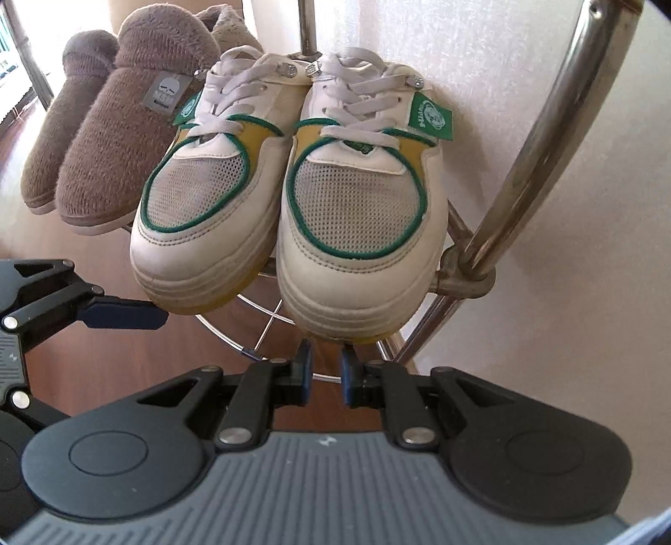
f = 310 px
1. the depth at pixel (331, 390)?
581 millimetres
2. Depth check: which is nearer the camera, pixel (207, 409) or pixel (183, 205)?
pixel (207, 409)
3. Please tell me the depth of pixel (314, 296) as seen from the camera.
138 millimetres
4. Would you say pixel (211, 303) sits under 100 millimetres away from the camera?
no
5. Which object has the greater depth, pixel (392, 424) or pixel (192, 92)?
pixel (192, 92)
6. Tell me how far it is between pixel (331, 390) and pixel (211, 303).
474 millimetres
